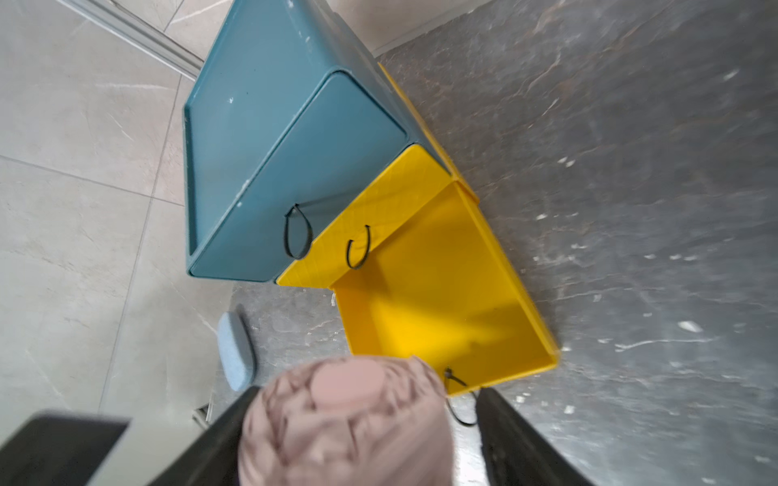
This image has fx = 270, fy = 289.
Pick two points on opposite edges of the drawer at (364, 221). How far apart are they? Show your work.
Physical size ≈ 18.3 cm
Edges: (292, 285), (435, 160)
Size in pixels = √((435 - 292)² + (285 - 160)²) = 190 px
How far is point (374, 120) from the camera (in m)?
0.17
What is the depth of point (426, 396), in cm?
7.3
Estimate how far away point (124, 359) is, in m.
0.54
